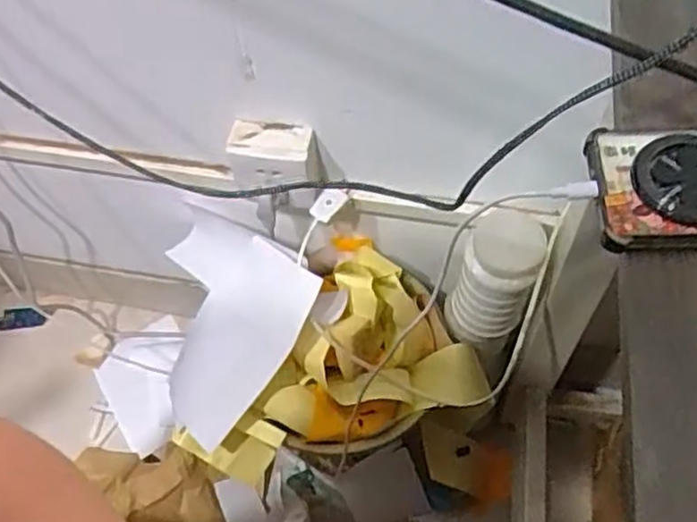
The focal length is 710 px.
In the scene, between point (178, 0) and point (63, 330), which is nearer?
point (178, 0)

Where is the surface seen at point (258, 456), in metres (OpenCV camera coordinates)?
(-0.102, 0.220, 0.793)

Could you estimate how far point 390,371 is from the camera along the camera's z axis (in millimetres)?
817

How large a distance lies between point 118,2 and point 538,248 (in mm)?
453

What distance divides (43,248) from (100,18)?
0.51 meters

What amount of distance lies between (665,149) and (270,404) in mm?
522

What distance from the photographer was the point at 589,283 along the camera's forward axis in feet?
2.19

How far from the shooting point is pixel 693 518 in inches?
12.05

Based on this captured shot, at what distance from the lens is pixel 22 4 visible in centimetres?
66.8

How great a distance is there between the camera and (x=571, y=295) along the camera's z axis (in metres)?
0.68

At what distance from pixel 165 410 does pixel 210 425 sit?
31.5cm

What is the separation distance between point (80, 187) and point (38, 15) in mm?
270

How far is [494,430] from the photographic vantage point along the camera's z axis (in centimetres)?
100.7

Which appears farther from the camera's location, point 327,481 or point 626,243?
point 327,481

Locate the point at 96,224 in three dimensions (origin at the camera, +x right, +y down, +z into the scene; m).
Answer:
(-0.347, -0.050, 0.969)

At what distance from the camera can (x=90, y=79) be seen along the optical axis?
734 mm

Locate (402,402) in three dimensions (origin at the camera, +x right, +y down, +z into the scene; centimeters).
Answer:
(6.1, 16.0, 79.8)

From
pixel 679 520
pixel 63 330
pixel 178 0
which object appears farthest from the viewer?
pixel 63 330

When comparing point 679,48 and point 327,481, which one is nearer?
point 679,48

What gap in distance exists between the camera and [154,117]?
761 mm

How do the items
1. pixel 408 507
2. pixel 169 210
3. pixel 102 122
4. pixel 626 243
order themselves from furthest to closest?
1. pixel 408 507
2. pixel 169 210
3. pixel 102 122
4. pixel 626 243

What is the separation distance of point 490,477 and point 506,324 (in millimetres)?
309

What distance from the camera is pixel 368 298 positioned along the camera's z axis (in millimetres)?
796
